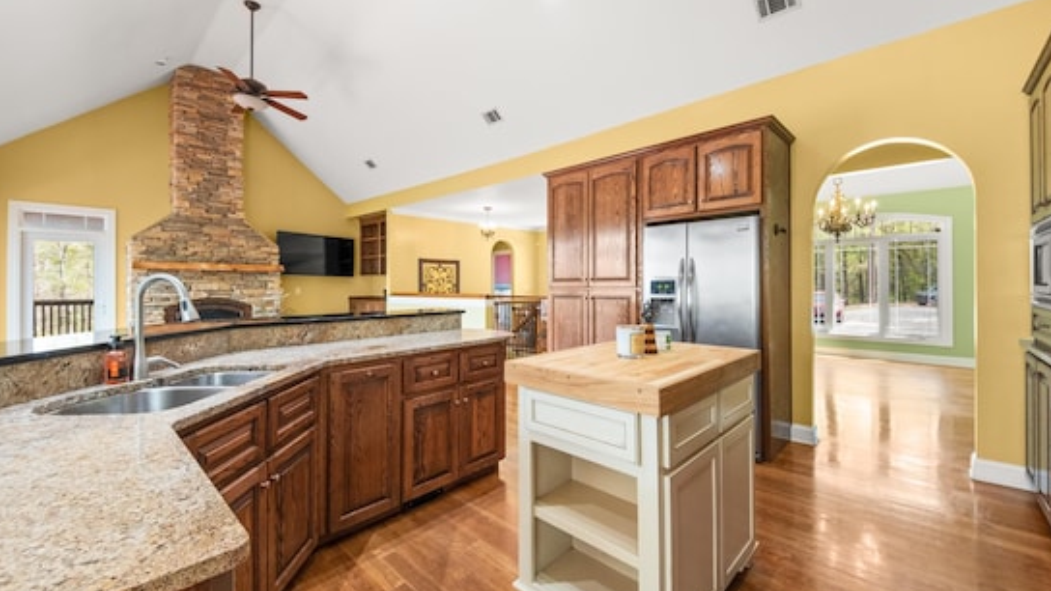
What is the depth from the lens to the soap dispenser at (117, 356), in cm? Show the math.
Edges: (116, 333), (116, 383)
Physical size across the line of sight ≈ 19.1 cm
Size in pixels = 383 − 333 = 50 px
Focal length ≈ 460 px
Distance = focal length × physical size / size in pixels = 460 × 19.1 / 50 = 175.7 cm
